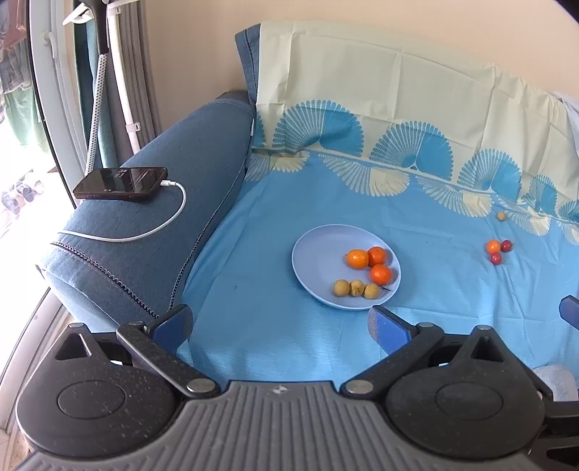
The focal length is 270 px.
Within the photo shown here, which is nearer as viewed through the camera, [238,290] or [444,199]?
[238,290]

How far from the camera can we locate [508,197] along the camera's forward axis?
0.653 meters

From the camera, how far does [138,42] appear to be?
676 mm

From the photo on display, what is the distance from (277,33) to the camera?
58.1 cm

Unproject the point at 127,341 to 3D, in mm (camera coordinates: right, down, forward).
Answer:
(-51, 32, 74)

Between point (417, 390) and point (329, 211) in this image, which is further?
point (329, 211)

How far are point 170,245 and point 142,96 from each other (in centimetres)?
80.2

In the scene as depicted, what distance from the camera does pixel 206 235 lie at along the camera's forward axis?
49.0 cm

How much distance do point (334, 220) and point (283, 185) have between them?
0.160m

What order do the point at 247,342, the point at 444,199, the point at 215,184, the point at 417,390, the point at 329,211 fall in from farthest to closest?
the point at 444,199, the point at 329,211, the point at 215,184, the point at 247,342, the point at 417,390

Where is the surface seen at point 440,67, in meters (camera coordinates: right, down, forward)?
(0.444, -0.491, 0.543)

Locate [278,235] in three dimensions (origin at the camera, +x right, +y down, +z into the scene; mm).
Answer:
(-9, -13, 527)

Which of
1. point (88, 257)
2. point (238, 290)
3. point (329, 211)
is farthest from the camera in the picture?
point (329, 211)

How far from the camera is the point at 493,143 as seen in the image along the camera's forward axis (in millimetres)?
611

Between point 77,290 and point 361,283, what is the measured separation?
40.5 cm

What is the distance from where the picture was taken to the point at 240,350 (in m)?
0.357

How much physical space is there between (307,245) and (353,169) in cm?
31.9

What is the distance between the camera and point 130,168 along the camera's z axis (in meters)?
0.379

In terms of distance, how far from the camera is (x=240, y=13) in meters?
0.642

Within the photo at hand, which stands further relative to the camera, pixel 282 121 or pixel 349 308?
pixel 282 121

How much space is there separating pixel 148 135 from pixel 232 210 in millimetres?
668

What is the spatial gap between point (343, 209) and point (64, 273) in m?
0.543

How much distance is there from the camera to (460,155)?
0.663 m
